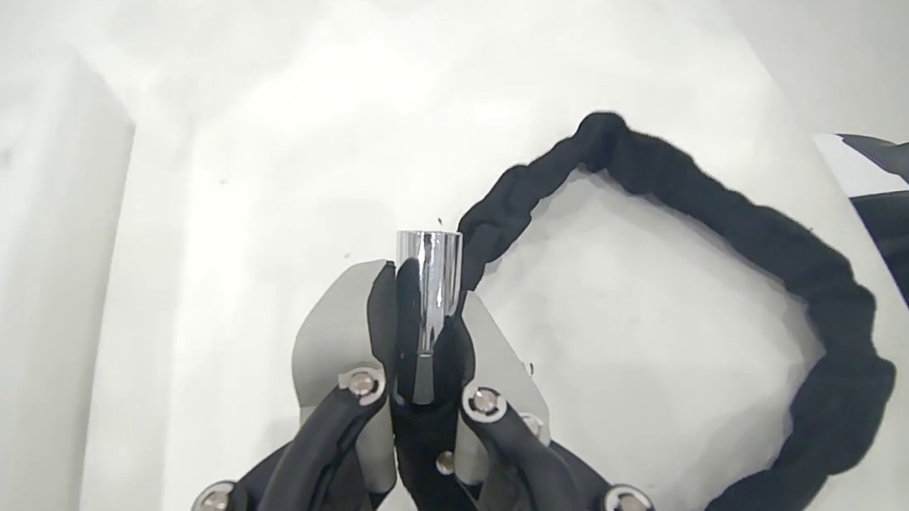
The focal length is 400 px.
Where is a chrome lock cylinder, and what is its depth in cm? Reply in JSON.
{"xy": [427, 275], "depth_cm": 11.2}
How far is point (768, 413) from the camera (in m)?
0.164
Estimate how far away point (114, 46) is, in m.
0.238
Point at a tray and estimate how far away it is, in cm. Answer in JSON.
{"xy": [2, 150], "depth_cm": 17.0}
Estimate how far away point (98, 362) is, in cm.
16.4
